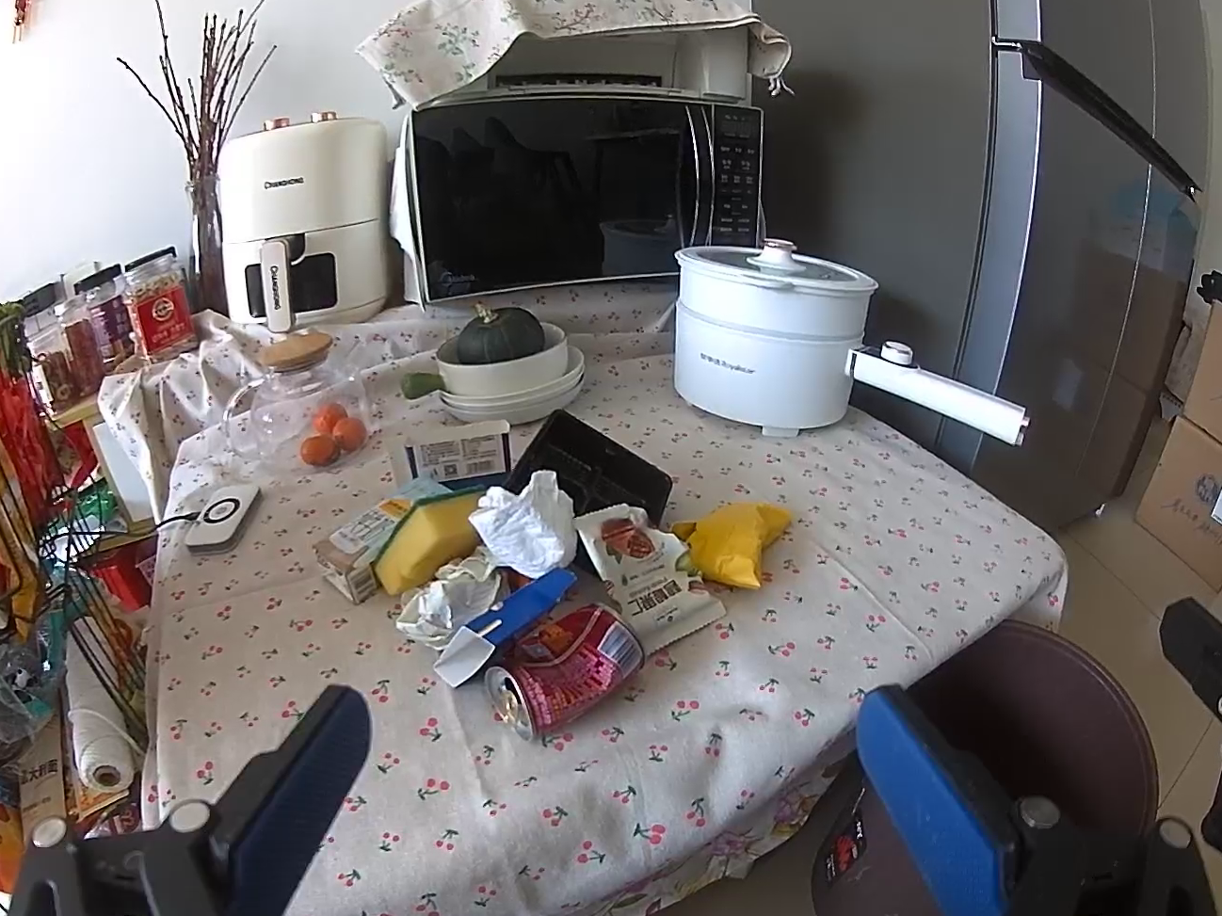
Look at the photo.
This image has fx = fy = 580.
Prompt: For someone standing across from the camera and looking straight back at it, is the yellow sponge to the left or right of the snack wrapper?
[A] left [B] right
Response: B

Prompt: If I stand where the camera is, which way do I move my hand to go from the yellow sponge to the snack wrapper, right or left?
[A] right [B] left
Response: A

